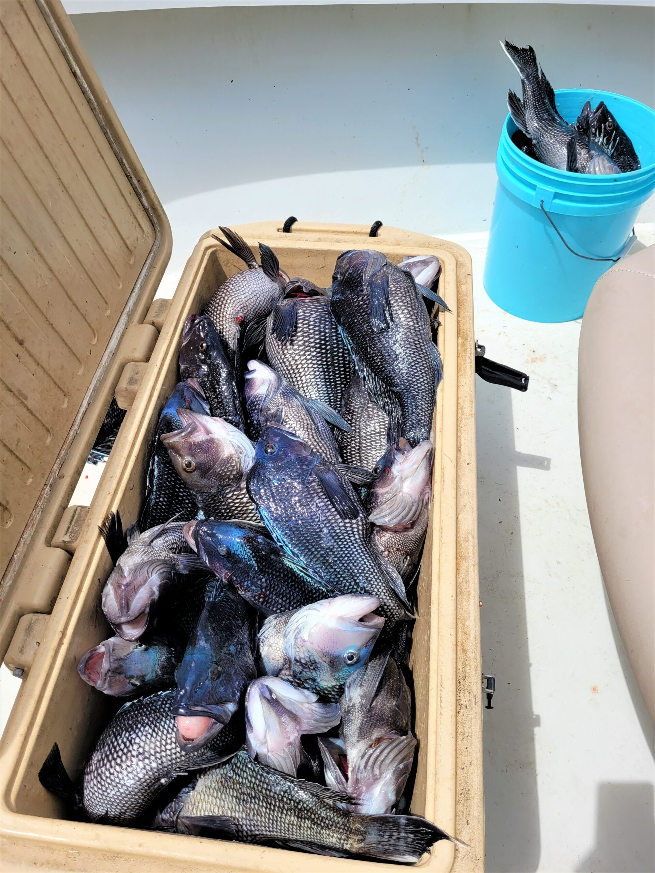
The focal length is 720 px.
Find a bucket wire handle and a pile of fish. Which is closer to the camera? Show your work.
Bucket wire handle: at (568, 246), depth ≈ 138.3 cm
Pile of fish: at (275, 573), depth ≈ 83.0 cm
Depths: 83.0 < 138.3
Closer to the camera: pile of fish
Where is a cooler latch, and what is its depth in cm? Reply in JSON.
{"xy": [499, 371], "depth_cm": 104.9}
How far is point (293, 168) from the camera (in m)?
1.731
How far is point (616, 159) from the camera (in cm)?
141.8
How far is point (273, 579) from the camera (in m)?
0.826
